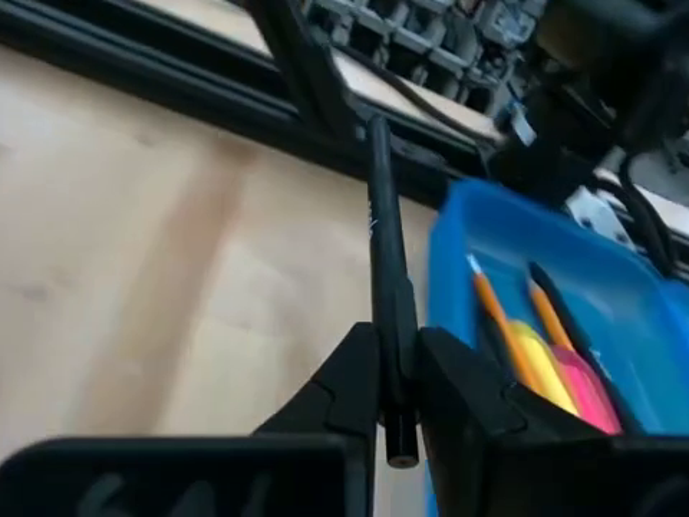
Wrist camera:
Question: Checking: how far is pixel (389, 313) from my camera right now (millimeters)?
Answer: 106 mm

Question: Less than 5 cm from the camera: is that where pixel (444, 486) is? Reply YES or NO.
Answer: NO

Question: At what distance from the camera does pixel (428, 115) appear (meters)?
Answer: 0.390 m

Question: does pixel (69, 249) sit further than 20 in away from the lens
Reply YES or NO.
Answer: NO

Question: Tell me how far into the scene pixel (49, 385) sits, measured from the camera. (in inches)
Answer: 5.4 in

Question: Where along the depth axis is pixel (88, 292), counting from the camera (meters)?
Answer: 0.163 m

